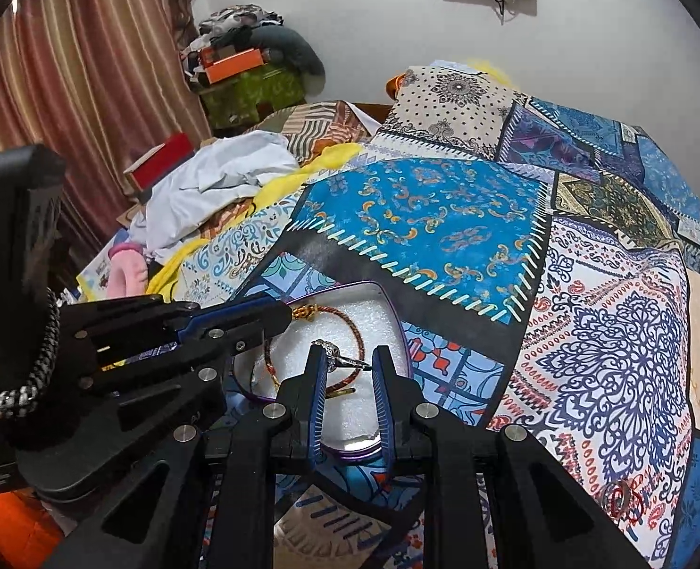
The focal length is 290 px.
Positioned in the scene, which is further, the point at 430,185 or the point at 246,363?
the point at 430,185

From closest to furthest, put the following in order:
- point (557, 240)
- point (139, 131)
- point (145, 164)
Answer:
point (557, 240), point (145, 164), point (139, 131)

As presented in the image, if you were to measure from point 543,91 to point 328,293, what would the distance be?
1.419 meters

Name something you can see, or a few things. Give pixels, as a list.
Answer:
- silver ring (337, 355)
- purple-rimmed jewelry box (392, 302)

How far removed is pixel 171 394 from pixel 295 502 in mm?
93

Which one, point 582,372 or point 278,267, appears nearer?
point 582,372

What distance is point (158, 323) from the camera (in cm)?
12.1

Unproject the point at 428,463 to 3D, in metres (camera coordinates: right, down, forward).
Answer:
(0.021, 0.047, 0.064)

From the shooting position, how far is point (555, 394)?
0.116m

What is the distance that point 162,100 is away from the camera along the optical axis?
1144 millimetres

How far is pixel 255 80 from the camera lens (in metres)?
1.137

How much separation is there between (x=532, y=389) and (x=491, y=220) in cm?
15.4

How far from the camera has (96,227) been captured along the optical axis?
1.137 metres

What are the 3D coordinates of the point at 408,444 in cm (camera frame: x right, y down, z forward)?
(1.6, 4.2, 6.8)

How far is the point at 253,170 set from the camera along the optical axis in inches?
25.04

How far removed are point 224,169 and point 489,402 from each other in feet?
2.407

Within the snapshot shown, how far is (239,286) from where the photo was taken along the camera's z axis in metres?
0.249

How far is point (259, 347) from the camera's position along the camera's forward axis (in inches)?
6.49
